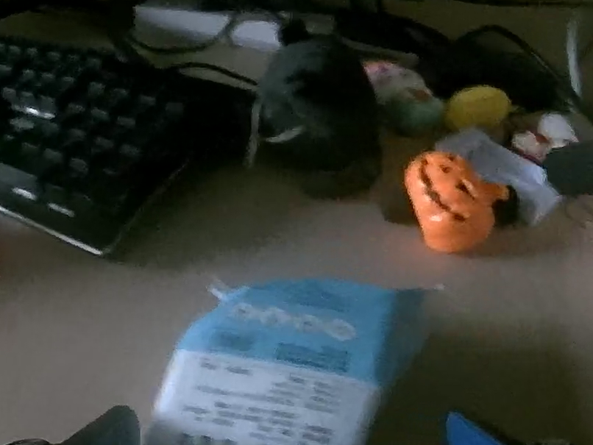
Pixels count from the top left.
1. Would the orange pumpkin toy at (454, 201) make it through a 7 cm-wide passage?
yes
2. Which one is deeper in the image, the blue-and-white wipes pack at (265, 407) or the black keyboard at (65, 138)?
The black keyboard, by depth.
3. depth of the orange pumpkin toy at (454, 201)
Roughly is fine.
Depth: 10 in.
